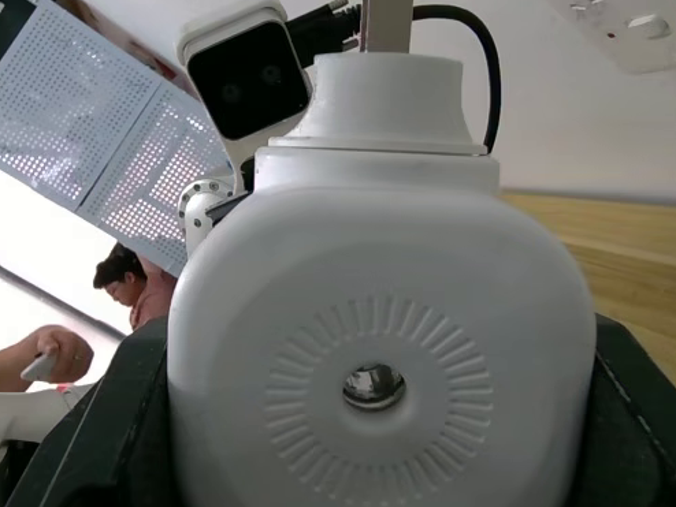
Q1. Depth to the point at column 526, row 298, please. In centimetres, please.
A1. roughly 6.9 cm

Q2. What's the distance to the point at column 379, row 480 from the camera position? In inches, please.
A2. roughly 2.9 in

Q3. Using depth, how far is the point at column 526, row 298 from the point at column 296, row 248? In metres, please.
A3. roughly 0.030 m

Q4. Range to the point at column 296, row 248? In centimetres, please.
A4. roughly 6.7 cm

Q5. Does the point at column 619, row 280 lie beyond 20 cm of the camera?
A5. yes

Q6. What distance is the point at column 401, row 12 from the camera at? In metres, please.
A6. roughly 0.083 m

